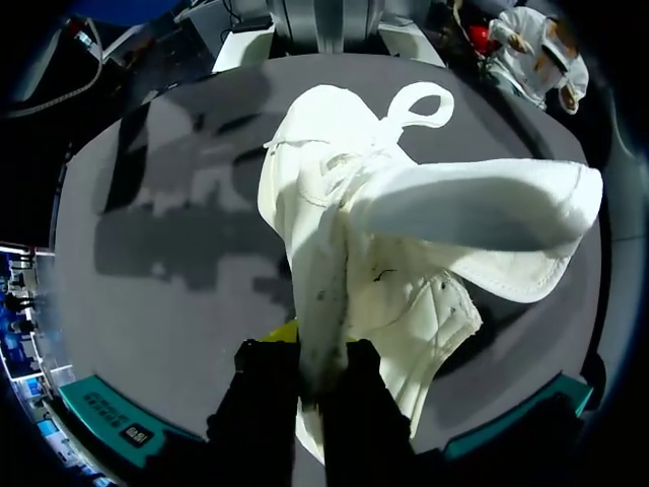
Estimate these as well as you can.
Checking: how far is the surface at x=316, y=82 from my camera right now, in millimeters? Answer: 231 millimeters
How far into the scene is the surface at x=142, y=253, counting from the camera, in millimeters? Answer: 229 millimeters
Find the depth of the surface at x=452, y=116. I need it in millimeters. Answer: 215 millimeters
